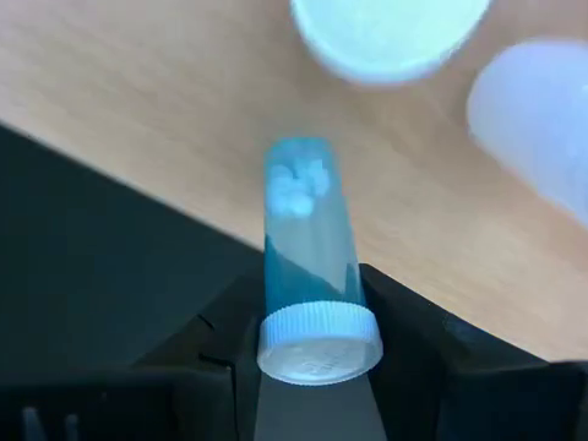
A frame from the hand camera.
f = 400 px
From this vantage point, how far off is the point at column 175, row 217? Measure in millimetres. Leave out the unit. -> 139
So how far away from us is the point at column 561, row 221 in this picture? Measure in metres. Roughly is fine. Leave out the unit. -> 0.14
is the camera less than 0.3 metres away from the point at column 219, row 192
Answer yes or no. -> yes
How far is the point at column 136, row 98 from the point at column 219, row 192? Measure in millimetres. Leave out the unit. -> 39
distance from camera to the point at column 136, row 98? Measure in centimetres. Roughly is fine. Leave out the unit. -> 12
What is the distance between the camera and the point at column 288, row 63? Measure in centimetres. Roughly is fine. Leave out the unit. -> 11
